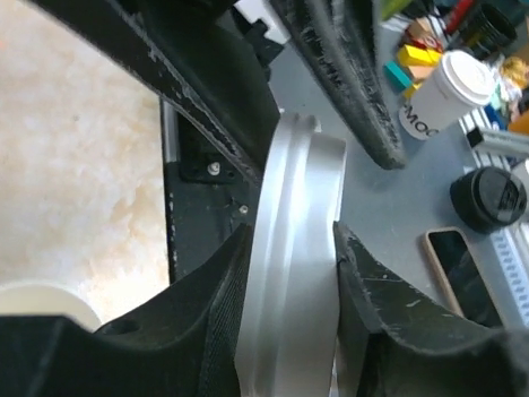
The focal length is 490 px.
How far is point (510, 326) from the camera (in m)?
0.622
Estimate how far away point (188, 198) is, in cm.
49.3
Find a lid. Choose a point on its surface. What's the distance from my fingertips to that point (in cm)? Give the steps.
Where the fingertips would meet: at (290, 233), depth ≈ 14.9 cm
Lid: at (292, 272), depth ≈ 10.9 cm
Forward = object depth - fingertip depth = 10.9 - 14.9 = -4.0 cm
Right of the fingertips ≈ 0.0 cm
Down from the fingertips ≈ 0.3 cm
Distance = sqrt(forward^2 + right^2 + down^2) = sqrt((-4.0)^2 + 0.0^2 + 0.3^2) = 4.0 cm
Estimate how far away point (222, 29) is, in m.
0.151
